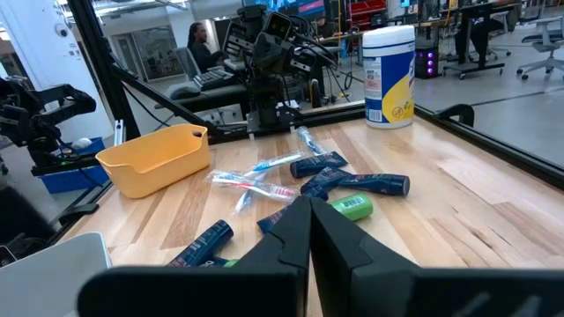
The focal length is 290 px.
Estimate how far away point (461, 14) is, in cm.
410.6
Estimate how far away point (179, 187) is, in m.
0.558
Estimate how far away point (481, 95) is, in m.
3.463
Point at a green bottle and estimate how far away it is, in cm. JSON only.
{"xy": [353, 206], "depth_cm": 36.8}
